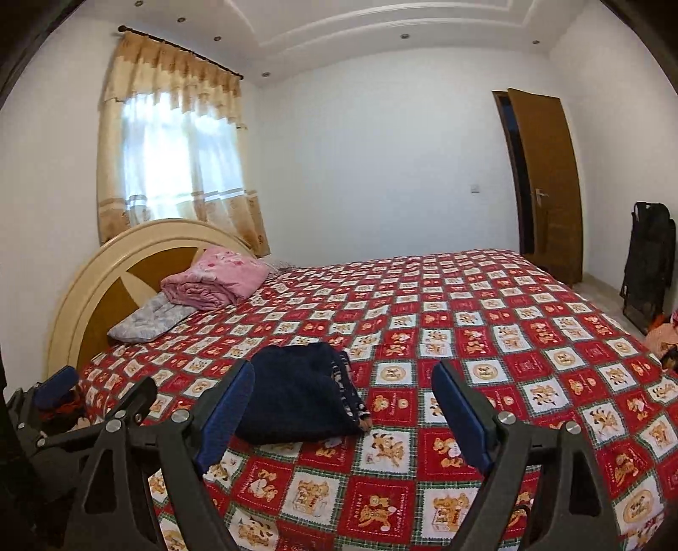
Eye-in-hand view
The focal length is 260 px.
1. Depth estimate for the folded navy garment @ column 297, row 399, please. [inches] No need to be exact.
Somewhere near 16 inches.
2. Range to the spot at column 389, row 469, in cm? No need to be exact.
The spot at column 389, row 469 sits about 29 centimeters away.
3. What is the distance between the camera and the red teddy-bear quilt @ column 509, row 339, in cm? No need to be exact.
Somewhere near 51 centimeters.
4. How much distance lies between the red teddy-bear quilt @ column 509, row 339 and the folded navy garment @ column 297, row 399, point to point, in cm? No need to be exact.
Roughly 48 centimeters in a straight line.
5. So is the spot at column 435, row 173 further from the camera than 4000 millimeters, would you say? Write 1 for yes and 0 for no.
0
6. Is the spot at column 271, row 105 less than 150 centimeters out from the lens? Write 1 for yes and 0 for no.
0
